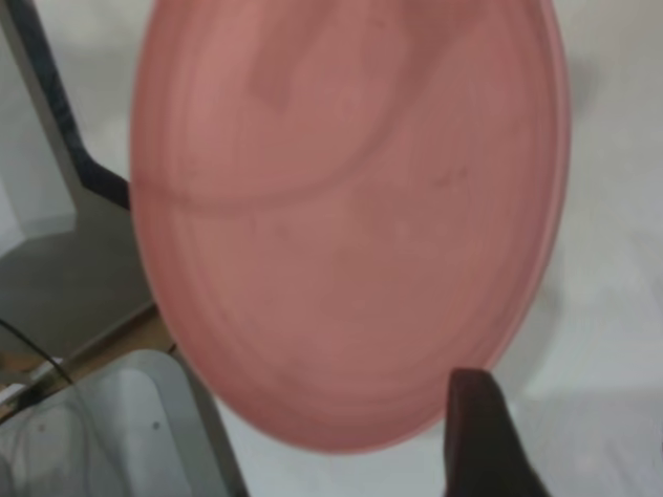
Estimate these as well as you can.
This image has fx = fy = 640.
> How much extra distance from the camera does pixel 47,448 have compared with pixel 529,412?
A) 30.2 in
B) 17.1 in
B)
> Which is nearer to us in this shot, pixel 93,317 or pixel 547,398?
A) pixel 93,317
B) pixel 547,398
B)
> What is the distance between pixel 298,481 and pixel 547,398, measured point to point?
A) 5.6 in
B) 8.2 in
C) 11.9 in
A)
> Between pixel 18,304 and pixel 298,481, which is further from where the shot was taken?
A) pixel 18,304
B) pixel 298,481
A)
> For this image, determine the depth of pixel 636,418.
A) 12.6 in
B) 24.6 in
A)
